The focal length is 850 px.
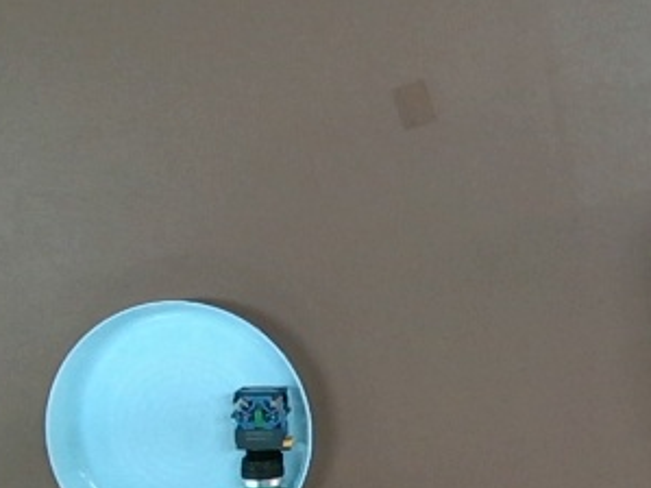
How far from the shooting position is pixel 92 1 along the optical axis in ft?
1.982

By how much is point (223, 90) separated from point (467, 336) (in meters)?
0.237

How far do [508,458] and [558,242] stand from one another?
156 millimetres

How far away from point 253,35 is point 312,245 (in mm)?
146

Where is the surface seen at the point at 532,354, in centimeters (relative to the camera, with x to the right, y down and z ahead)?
(14.4, 7.6, 57.3)

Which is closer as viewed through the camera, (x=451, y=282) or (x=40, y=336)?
(x=451, y=282)

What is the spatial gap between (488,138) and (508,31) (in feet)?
0.237

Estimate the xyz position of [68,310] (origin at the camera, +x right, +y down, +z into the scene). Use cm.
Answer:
(-17.8, 4.7, 61.5)

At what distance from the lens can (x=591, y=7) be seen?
559mm

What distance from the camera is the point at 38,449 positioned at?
0.622 m

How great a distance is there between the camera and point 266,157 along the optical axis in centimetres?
59.2

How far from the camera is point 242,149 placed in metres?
0.594

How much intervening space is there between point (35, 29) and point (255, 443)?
1.044 ft

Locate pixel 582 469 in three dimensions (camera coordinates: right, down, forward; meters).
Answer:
(0.181, 0.159, 0.571)

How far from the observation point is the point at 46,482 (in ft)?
2.041

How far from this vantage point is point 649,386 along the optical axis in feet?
1.845

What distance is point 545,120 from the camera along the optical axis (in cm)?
56.6

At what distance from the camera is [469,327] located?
0.578 metres

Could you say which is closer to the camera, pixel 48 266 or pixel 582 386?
pixel 582 386

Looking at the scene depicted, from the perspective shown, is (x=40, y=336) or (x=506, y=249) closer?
(x=506, y=249)

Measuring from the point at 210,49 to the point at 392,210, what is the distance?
165 mm
